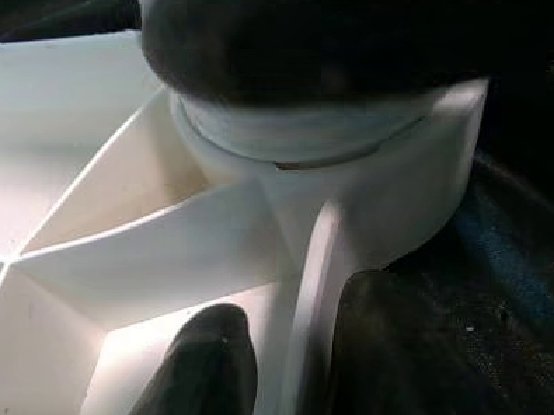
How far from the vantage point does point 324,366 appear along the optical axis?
3.47 inches

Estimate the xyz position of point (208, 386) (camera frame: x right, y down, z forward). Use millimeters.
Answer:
(-8, 22, 69)

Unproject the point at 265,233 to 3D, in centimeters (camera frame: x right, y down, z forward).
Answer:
(-0.2, 0.5, 11.5)

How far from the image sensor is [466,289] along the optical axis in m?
0.110

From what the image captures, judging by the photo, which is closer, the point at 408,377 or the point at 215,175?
the point at 408,377

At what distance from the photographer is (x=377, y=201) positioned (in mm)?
104

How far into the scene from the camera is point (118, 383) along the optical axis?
12.5 cm

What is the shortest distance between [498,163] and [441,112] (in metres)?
0.031

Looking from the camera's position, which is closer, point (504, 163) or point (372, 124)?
point (372, 124)

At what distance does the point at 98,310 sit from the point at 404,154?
0.256 feet

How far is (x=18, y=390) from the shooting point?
0.370 feet

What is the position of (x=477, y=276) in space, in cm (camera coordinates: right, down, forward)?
(3.8, 1.3, 11.1)

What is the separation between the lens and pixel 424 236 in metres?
0.115

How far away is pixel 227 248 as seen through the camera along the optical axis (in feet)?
0.389

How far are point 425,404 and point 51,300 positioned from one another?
3.58 inches

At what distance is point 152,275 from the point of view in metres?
0.123

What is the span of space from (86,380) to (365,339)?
0.077m

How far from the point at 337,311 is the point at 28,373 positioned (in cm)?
6.9

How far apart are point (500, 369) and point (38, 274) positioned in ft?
0.308

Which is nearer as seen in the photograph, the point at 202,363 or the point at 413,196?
the point at 202,363

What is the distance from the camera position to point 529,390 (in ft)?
0.320
